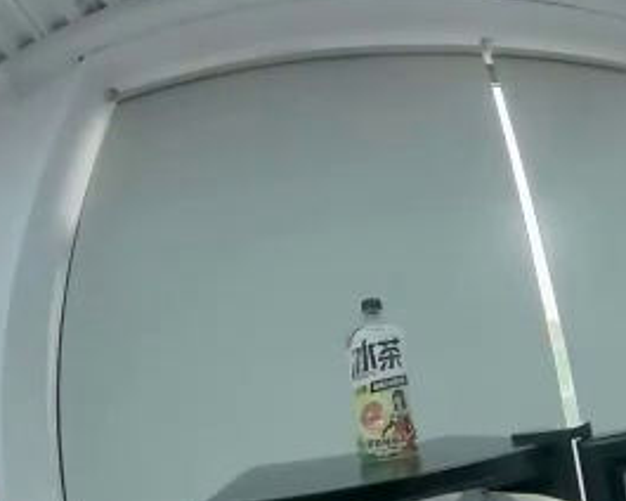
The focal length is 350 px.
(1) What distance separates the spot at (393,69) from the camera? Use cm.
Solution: 153.3 cm
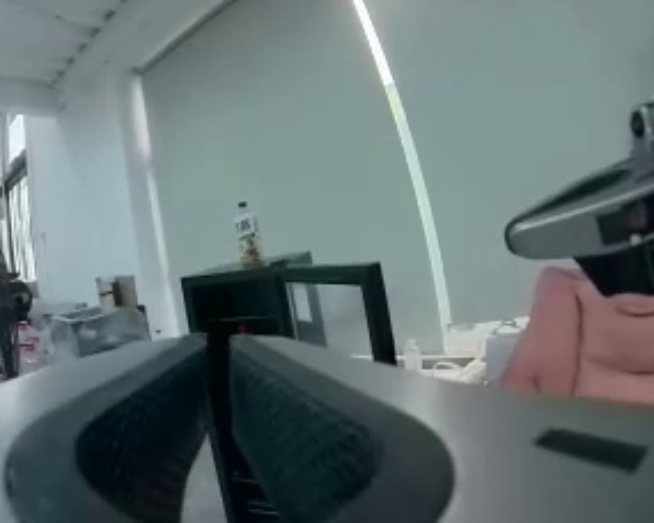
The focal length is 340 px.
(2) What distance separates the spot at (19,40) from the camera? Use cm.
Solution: 159.0 cm
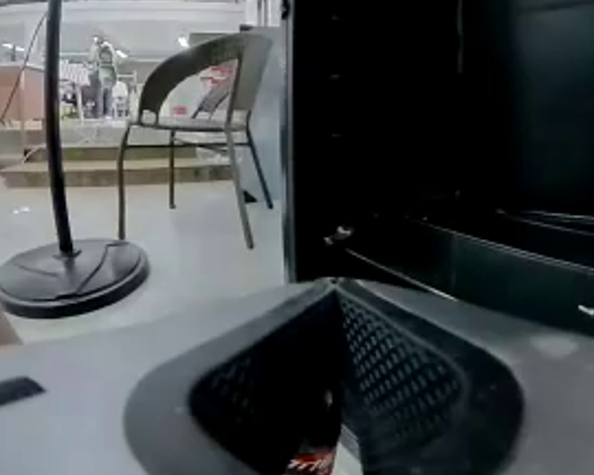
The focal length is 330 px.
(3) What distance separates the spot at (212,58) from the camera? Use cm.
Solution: 85.7 cm
